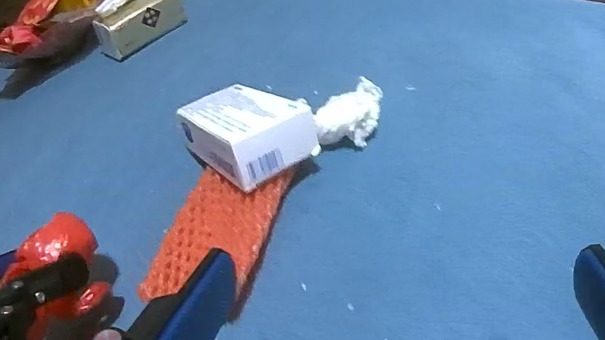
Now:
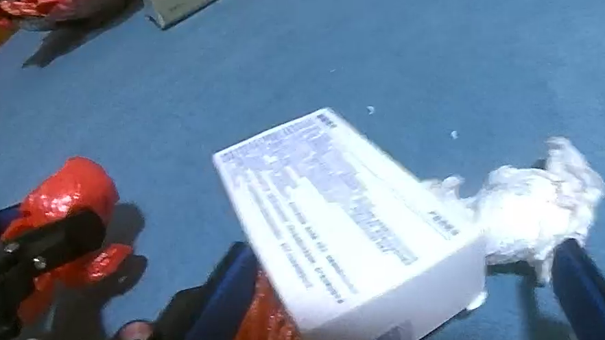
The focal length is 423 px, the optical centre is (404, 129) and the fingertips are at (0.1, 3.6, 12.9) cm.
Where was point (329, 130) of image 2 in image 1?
[240, 91]
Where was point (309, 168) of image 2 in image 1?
[234, 101]
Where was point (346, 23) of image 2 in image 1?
[254, 45]
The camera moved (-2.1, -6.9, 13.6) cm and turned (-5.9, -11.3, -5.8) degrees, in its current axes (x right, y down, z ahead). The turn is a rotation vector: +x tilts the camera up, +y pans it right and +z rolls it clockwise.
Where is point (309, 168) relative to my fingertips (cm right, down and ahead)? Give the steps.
Match in image 1: (234, 101)
Lens distortion: small
Without the rotation = (234, 101) rotated by (5.9, 11.3, 5.8) degrees = (329, 47)
Shift in y = 47 - 168 = -121 px
Pixels from centre = 47 - 129 = -82 px
Depth = (focal length · move down - pixels from centre · move ahead) / shift = (423 · (-6.9) - (-82) · 13.6) / (-121) = (-2918.7 - (-1115.2)) / (-121) = -1803.5 / (-121) = 14.9 cm
Right of the camera = (x - centre x) · depth / focal length = (309 - 404) · 14.9 / 423 = -3.3 cm
Down from the camera = (y - centre y) · depth / focal length = (168 - 129) · 14.9 / 423 = 1.4 cm
Offset = (right, down, depth) - fingertips = (-3.3, 1.4, 14.9) - (0.1, 3.6, 12.9) = (-3.4, -2.2, 2.0) cm
Would closing now pinch that exact spot? no
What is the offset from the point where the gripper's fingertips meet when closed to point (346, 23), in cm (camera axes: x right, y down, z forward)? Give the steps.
Match in image 1: (254, 45)
Lens distortion: too large to triangulate
Depth ≈ 29.8 cm
Right of the camera ≈ -4.2 cm
Down from the camera ≈ -7.7 cm
Offset = (right, down, depth) - fingertips = (-4.2, -7.7, 29.8) - (0.1, 3.6, 12.9) = (-4.3, -11.3, 16.9) cm
Would closing now pinch that exact spot? no
